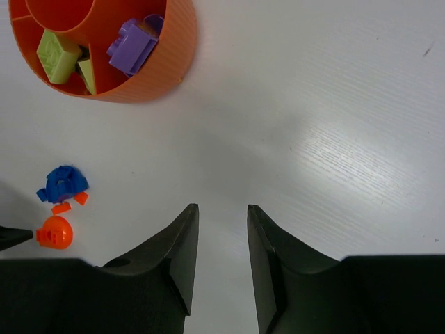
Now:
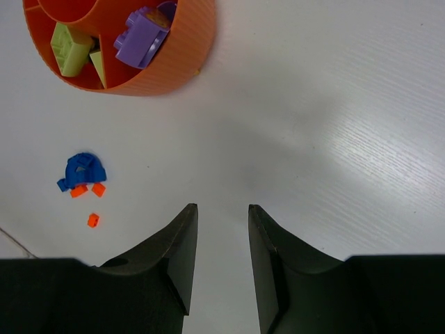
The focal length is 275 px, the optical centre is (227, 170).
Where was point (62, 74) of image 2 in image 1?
[51, 81]
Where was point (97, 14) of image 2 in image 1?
[89, 24]
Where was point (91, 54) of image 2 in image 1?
[79, 62]
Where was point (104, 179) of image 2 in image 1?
[86, 187]
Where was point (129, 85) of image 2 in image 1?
[118, 91]
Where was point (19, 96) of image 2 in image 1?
out of view
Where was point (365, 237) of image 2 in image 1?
[340, 229]
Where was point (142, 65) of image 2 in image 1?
[133, 71]
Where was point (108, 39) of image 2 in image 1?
[98, 48]
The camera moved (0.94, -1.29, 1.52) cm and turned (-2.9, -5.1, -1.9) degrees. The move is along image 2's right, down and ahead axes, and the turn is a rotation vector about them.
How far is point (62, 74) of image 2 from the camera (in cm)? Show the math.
In image 1: (51, 81)
Lens distortion: small
Without the rotation = (51, 81) rotated by (2.9, 5.1, 1.9) degrees = (84, 65)
Parallax in x = 84 - 62 = 22 px
Pixels from centre = 84 - 227 = -143 px
Depth = (focal length * move right - pixels from centre * move ahead) / parallax = (275 * 0.94 - (-143) * 1.52) / 22 = (258.5 - (-217.36)) / 22 = 475.86 / 22 = 21.6 cm
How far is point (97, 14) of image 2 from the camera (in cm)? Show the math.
In image 1: (89, 24)
Lens distortion: small
Without the rotation = (89, 24) rotated by (2.9, 5.1, 1.9) degrees = (120, 8)
Parallax in x = 120 - 97 = 23 px
Pixels from centre = 120 - 227 = -107 px
Depth = (focal length * move right - pixels from centre * move ahead) / parallax = (275 * 0.94 - (-107) * 1.52) / 23 = (258.5 - (-162.64)) / 23 = 421.14 / 23 = 18.3 cm
